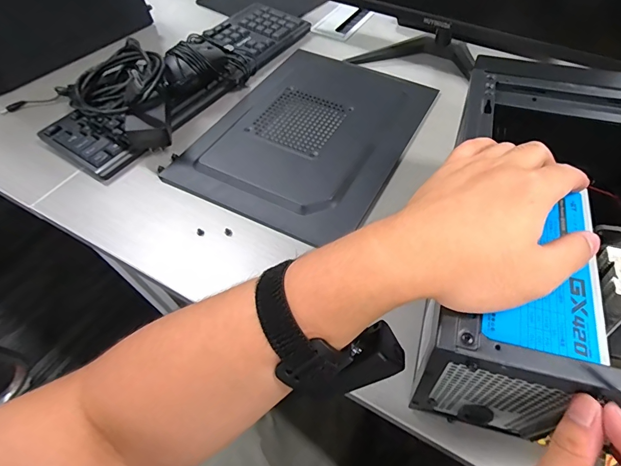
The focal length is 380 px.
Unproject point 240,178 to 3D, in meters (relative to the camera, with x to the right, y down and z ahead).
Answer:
(-0.084, -0.071, 0.496)

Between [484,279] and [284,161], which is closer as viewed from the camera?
[484,279]

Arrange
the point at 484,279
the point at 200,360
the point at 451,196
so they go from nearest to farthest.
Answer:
the point at 484,279, the point at 451,196, the point at 200,360

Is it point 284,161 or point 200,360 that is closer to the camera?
point 200,360

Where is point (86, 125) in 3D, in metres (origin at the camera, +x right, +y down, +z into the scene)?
(-0.302, -0.151, 0.565)

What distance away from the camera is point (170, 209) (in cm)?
48.7

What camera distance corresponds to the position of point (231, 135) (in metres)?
0.538

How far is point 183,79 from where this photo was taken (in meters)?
0.559

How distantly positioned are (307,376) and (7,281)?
1.407 meters

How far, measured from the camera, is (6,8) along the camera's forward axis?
2.816 feet

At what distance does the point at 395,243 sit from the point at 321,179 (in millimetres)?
292

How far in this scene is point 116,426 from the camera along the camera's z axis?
0.834ft

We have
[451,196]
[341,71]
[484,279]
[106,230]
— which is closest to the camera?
[484,279]

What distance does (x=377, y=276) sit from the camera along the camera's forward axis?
0.639 feet

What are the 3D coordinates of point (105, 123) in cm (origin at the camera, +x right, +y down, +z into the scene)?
(-27.8, -15.4, 56.6)

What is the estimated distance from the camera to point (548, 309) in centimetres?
20.6

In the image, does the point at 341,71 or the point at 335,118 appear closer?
the point at 335,118

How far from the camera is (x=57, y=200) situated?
0.524 m

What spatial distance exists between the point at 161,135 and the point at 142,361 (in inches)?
13.33

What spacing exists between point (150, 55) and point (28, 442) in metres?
0.489

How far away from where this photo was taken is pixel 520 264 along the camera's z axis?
0.181 meters

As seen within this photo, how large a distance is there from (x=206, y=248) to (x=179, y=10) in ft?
1.969

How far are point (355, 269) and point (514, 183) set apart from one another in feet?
0.325
